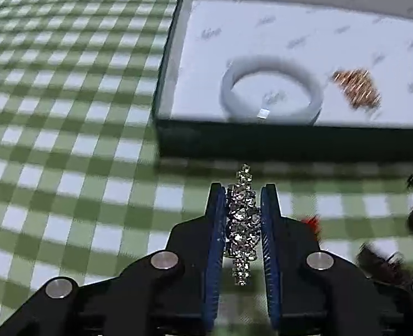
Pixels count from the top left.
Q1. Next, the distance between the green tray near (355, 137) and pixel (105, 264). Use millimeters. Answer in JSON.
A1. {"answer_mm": 145}

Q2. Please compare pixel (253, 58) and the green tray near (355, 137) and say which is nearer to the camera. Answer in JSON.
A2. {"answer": "green tray near (355, 137)"}

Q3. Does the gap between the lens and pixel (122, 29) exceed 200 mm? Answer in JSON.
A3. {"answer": true}

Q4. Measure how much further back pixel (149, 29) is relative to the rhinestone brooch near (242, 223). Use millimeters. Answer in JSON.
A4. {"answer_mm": 157}

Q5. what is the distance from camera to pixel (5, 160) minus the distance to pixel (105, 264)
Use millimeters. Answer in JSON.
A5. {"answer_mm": 34}

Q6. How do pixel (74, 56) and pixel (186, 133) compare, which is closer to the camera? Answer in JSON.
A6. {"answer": "pixel (186, 133)"}

